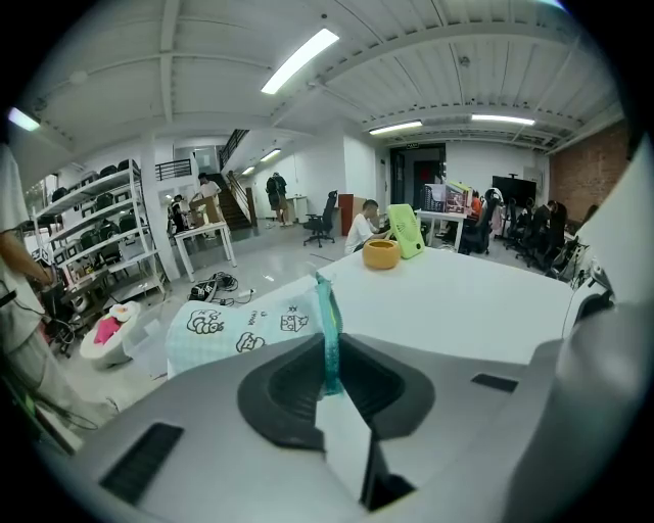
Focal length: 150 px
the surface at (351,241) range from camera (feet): 6.2
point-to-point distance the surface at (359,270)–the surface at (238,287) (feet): 6.1
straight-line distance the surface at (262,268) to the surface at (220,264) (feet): 3.4
